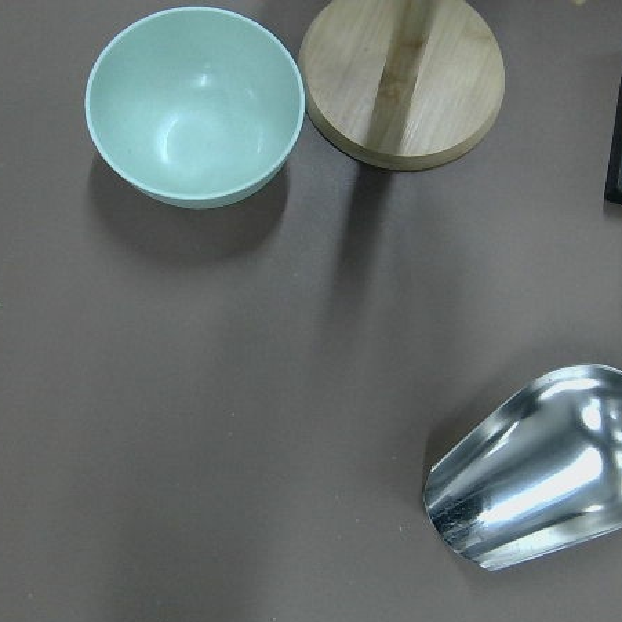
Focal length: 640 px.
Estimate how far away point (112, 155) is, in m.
0.390
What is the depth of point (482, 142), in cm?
45.9
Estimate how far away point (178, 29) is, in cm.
41.6
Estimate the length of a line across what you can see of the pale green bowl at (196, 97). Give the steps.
Actual size: about 13.1 cm
Opposite edges: (98, 56), (288, 151)
Apparent size = sqrt((288 - 98)^2 + (151 - 56)^2) = 212 px
